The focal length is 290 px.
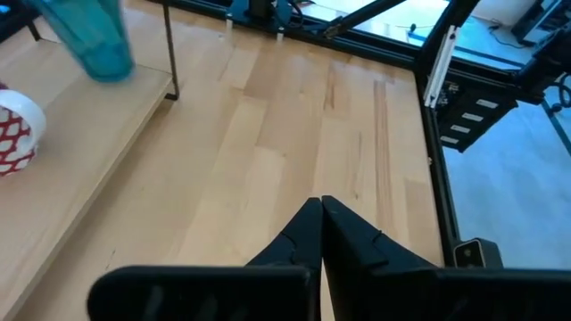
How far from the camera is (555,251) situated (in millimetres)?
1316

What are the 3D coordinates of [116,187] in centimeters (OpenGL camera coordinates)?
(-21.2, -3.0, -35.5)

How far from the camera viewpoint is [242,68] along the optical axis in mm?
537

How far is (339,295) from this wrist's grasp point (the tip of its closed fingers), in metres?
0.038

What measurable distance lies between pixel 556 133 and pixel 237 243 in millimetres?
2405

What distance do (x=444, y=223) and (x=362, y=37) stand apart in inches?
17.04

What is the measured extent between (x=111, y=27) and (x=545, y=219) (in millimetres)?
1897

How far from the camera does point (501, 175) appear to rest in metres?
1.555

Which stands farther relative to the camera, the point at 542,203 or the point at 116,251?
the point at 542,203

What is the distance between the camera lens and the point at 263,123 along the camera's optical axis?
18.32 inches

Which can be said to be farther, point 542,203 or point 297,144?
point 542,203

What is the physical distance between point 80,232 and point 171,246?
0.326 feet

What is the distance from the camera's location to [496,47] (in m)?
2.383

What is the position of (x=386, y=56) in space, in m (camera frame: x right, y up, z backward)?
(0.214, 0.232, -0.624)

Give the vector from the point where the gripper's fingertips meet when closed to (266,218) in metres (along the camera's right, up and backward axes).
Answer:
(-0.038, -0.052, -0.260)

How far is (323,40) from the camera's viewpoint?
24.11 inches

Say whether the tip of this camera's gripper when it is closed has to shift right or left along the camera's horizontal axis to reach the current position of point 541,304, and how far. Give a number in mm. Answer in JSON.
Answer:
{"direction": "right", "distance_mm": 21}

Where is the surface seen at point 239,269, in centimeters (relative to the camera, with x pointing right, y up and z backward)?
(-0.6, -1.3, -3.5)

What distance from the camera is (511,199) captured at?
1467 millimetres

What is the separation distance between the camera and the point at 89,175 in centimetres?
30.8

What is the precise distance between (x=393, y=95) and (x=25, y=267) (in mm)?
591

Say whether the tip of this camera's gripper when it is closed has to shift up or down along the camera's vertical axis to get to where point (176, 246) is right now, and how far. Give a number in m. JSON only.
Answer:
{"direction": "down", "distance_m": 0.076}

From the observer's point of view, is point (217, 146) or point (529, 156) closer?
point (217, 146)

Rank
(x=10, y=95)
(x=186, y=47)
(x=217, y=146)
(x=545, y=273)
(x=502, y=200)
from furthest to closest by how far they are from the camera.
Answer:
(x=502, y=200), (x=186, y=47), (x=217, y=146), (x=10, y=95), (x=545, y=273)

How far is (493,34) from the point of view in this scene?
2.528m

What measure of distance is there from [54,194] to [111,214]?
0.199 ft

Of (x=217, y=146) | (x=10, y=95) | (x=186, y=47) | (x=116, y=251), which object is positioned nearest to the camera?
(x=10, y=95)
